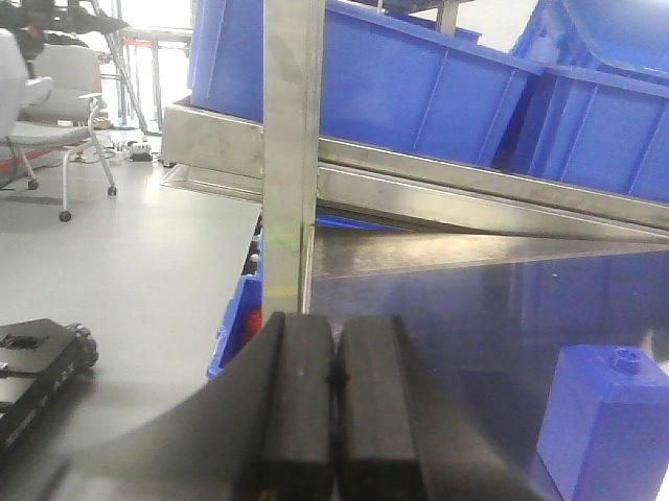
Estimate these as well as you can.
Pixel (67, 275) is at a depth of 191 cm.
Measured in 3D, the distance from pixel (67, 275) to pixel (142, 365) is 68 cm.
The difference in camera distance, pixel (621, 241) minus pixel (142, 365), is -76 cm.
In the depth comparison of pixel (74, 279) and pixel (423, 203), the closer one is pixel (423, 203).
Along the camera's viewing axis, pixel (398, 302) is 45 cm out.
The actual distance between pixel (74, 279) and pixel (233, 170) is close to 148 cm.
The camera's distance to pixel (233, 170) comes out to 65 cm.
